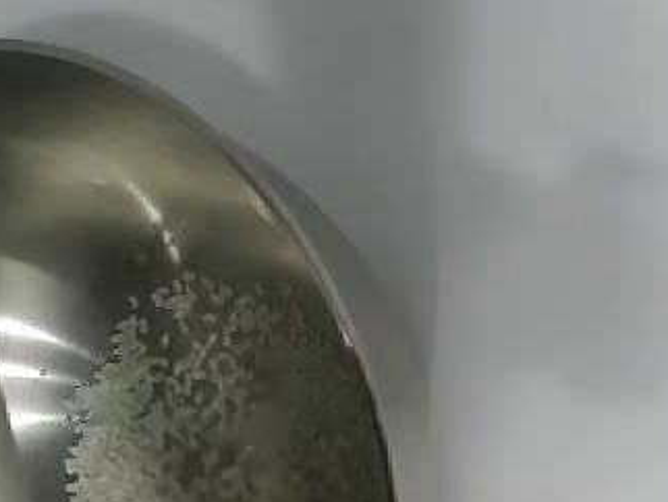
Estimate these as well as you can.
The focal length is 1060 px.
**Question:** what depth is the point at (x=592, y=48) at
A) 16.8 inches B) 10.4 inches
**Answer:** B

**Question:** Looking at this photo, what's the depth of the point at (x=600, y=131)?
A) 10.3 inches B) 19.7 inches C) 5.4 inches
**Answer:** A

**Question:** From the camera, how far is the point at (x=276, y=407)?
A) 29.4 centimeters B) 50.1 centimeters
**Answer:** A

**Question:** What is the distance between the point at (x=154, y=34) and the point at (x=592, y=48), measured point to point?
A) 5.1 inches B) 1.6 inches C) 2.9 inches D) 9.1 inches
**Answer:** A

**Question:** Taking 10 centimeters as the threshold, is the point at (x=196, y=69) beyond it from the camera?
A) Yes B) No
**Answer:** A

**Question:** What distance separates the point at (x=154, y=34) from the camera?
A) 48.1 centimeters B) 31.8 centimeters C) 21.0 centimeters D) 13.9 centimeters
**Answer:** B

